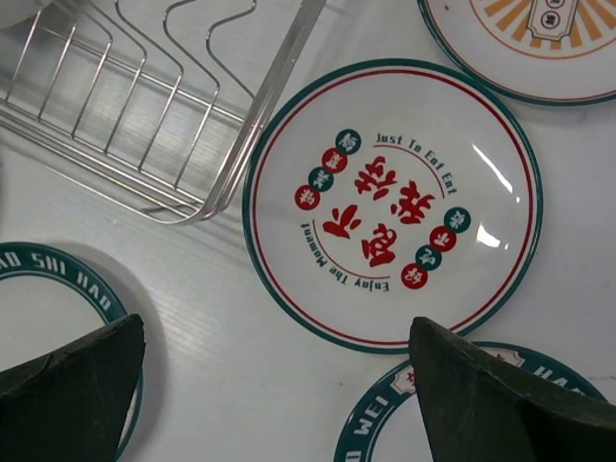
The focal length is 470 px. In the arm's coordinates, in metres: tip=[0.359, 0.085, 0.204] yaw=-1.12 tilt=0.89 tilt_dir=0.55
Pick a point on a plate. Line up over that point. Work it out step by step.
Plate: at (392, 203)
Where the gripper would land: (318, 296)
Gap right in the image ≈ 0.053 m
Gap up in the image ≈ 0.066 m
Image right, in the arm's axes = (cos(yaw), sin(yaw)) = (cos(-1.12), sin(-1.12)) = (0.436, -0.900)
Image up, in the arm's axes = (-sin(yaw), cos(yaw)) = (0.900, 0.436)
Move = gap right · image right + gap up · image up = 0.053 · (0.436, -0.900) + 0.066 · (0.900, 0.436) = (0.083, -0.019) m
New position = tip + move = (0.359, 0.085) + (0.083, -0.019) = (0.442, 0.066) m
Length of the move = √(0.083² + (-0.019)²) = 0.085 m
Lined up to begin with (within 0.02 m)? 0.085 ≥ 0.02, so no
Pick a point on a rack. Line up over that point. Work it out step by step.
Rack: at (120, 81)
Where the gripper would land: (318, 296)
Gap right in the image ≈ -0.153 m
Gap up in the image ≈ 0.165 m
Image right, in the arm's axes = (cos(yaw), sin(yaw)) = (cos(-1.12), sin(-1.12)) = (0.436, -0.900)
Image up, in the arm's axes = (-sin(yaw), cos(yaw)) = (0.900, 0.436)
Move = gap right · image right + gap up · image up = -0.153 · (0.436, -0.900) + 0.165 · (0.900, 0.436) = (0.082, 0.210) m
New position = tip + move = (0.359, 0.085) + (0.082, 0.210) = (0.441, 0.295) m
Length of the move = √(0.082² + 0.210²) = 0.225 m
Lined up to begin with (within 0.02 m)? 0.225 ≥ 0.02, so no
